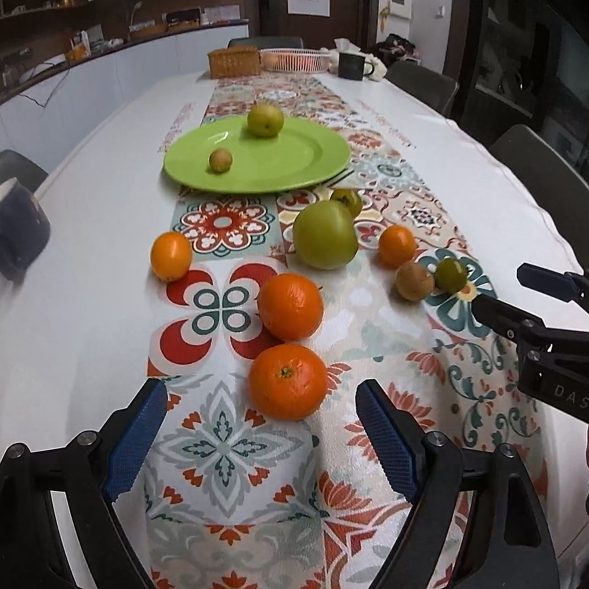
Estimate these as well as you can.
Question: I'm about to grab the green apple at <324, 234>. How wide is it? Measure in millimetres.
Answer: 44 millimetres

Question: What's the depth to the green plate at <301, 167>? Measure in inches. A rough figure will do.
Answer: 11 inches

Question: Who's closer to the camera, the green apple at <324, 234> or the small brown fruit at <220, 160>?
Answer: the green apple

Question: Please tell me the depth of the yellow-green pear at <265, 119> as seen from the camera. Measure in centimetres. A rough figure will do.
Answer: 30 centimetres

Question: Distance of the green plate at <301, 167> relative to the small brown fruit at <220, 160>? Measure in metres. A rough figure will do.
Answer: 0.09 metres

